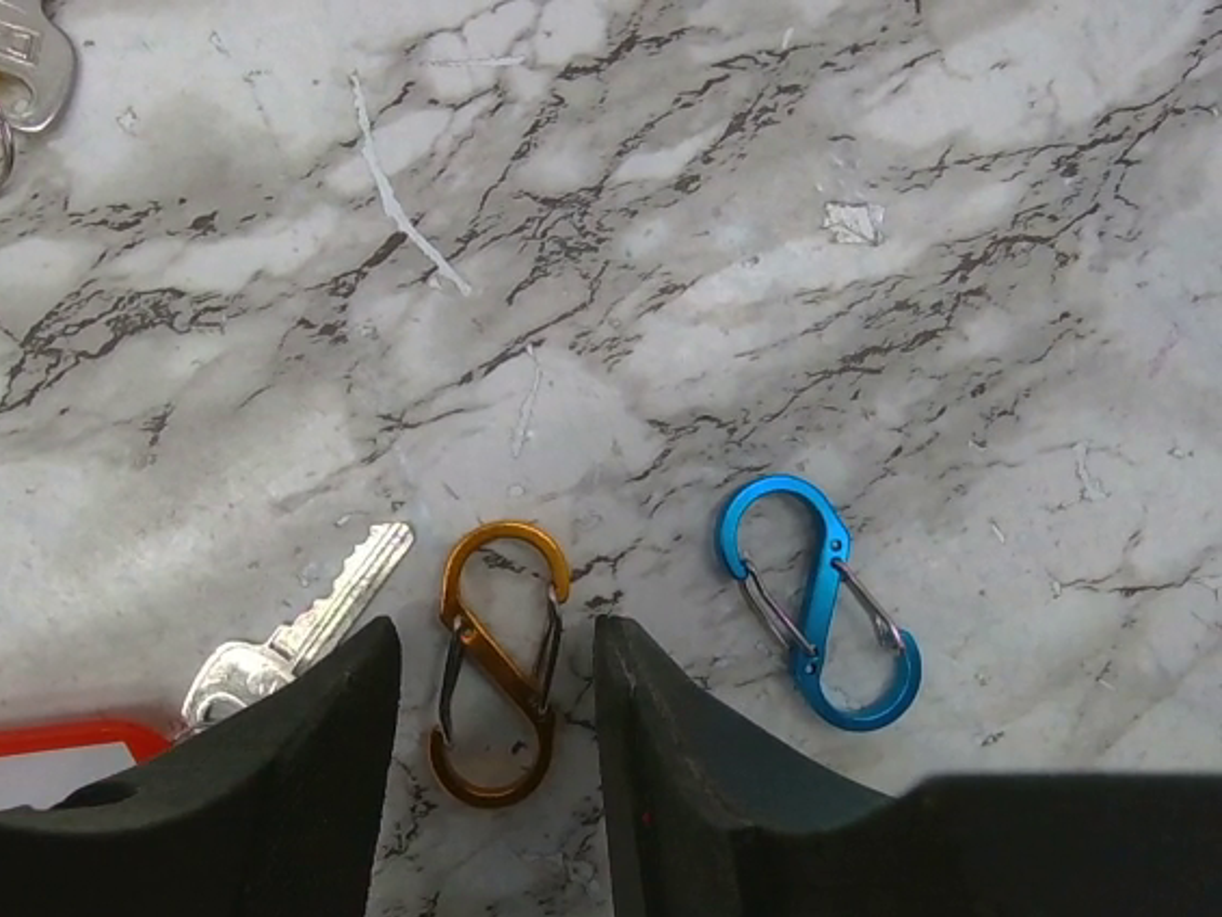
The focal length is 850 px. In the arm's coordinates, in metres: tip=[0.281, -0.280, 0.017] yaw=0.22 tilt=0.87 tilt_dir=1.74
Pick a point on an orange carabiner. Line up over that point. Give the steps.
Orange carabiner: pixel (526, 690)
Spot straight below the gripper: (496, 633)
Error right in the picture ≈ 0.006 m
Error up in the picture ≈ -0.011 m
Picture right, in the arm's axes = (cos(yaw), sin(yaw)) = (cos(0.22), sin(0.22)) = (0.976, 0.218)
Picture up, in the arm's axes = (-sin(yaw), cos(yaw)) = (-0.218, 0.976)
Move = error right × picture right + error up × picture up = 0.006 × (0.976, 0.218) + (-0.011) × (-0.218, 0.976) = (0.008, -0.009) m
New position = tip + move = (0.281, -0.280) + (0.008, -0.009) = (0.289, -0.289) m
Distance to move = √(0.008² + (-0.009)²) = 0.012 m
Lined up before moving (within 0.02 m)? 0.012 < 0.02, so yes
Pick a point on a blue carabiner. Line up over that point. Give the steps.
Blue carabiner: pixel (805, 639)
Spot straight below the gripper: (496, 633)
Error right in the picture ≈ 0.056 m
Error up in the picture ≈ -0.001 m
Picture right, in the arm's axes = (cos(yaw), sin(yaw)) = (cos(0.22), sin(0.22)) = (0.976, 0.218)
Picture up, in the arm's axes = (-sin(yaw), cos(yaw)) = (-0.218, 0.976)
Move = error right × picture right + error up × picture up = 0.056 × (0.976, 0.218) + (-0.001) × (-0.218, 0.976) = (0.055, 0.011) m
New position = tip + move = (0.281, -0.280) + (0.055, 0.011) = (0.336, -0.269) m
Distance to move = √(0.055² + 0.011²) = 0.056 m
Lined up before moving (within 0.02 m)? 0.056 ≥ 0.02, so no
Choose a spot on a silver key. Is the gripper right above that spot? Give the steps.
Silver key: pixel (243, 671)
Spot straight below the gripper: (496, 633)
Error right in the picture ≈ -0.045 m
Error up in the picture ≈ -0.006 m
Picture right, in the arm's axes = (cos(yaw), sin(yaw)) = (cos(0.22), sin(0.22)) = (0.976, 0.218)
Picture up, in the arm's axes = (-sin(yaw), cos(yaw)) = (-0.218, 0.976)
Move = error right × picture right + error up × picture up = -0.045 × (0.976, 0.218) + (-0.006) × (-0.218, 0.976) = (-0.043, -0.016) m
New position = tip + move = (0.281, -0.280) + (-0.043, -0.016) = (0.238, -0.296) m
Distance to move = √((-0.043)² + (-0.016)²) = 0.046 m
Lined up (within 0.02 m)? 0.046 ≥ 0.02, so no
